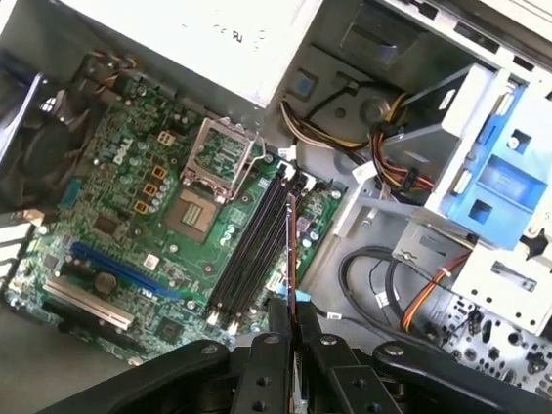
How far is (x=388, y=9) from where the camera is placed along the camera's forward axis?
0.213 meters

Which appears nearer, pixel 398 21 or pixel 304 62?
pixel 398 21

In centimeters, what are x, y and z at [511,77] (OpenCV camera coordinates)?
(13.1, -7.2, 21.6)

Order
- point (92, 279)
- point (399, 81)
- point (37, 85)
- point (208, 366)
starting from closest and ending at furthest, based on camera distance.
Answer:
1. point (208, 366)
2. point (37, 85)
3. point (399, 81)
4. point (92, 279)

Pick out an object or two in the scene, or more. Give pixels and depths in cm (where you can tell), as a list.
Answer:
- blue drive bracket (503, 179): 21.9 cm
- ram (290, 253)

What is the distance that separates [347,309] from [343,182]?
126 mm

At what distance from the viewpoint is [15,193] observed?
0.243 meters

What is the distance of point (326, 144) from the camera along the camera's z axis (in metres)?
0.361

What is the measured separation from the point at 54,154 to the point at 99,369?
0.202 m

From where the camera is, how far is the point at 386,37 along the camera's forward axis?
218 millimetres

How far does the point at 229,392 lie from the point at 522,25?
230 millimetres

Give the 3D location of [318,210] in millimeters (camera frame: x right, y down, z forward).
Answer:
(39, 3, 366)

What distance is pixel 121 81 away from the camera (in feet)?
1.124

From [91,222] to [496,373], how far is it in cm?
36.6

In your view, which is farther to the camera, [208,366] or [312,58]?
[312,58]

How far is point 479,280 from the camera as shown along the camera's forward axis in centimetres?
22.6

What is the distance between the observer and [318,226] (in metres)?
0.366

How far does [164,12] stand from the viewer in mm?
210
